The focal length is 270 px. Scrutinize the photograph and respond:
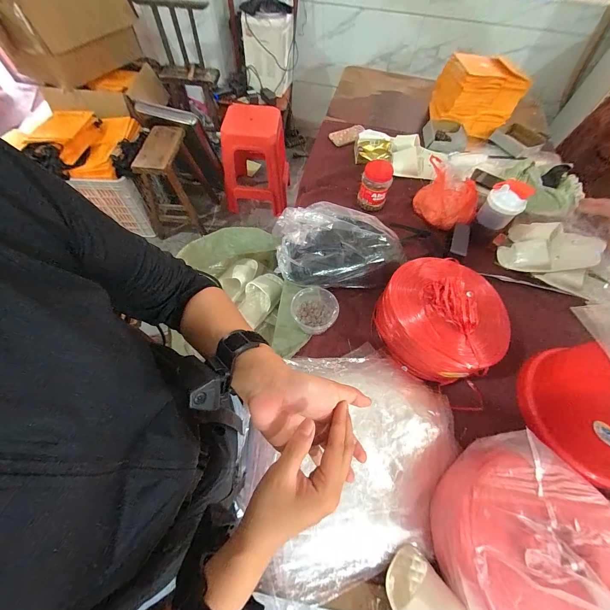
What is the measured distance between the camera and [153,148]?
1.205 m

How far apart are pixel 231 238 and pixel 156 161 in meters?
0.702

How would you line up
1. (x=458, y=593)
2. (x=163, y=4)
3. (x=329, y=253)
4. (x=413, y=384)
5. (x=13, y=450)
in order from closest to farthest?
(x=13, y=450) < (x=458, y=593) < (x=413, y=384) < (x=329, y=253) < (x=163, y=4)

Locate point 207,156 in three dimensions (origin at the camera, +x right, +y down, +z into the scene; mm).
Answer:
(-521, -794, 1448)

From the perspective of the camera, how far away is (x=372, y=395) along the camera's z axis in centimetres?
58.7

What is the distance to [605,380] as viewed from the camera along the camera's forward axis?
0.511 metres

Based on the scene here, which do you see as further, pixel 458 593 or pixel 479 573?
pixel 458 593

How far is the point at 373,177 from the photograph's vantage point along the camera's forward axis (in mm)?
818

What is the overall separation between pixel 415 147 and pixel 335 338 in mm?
758

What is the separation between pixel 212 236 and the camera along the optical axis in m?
0.786

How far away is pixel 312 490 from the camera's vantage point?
230mm

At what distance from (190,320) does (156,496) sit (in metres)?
0.178

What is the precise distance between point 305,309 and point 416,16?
178.5 cm

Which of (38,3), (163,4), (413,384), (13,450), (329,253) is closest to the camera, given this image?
(13,450)

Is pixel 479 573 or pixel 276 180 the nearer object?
pixel 479 573

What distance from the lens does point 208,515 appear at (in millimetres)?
286

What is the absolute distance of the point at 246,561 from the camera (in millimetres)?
222

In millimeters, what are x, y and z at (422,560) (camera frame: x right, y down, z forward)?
(212, 463, 489)

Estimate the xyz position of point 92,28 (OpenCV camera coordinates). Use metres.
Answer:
(-0.966, -1.260, 1.229)

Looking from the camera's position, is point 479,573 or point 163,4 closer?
point 479,573

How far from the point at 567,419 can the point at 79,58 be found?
7.025 ft

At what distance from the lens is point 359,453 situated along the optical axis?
308 millimetres

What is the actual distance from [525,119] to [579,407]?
131.6 cm
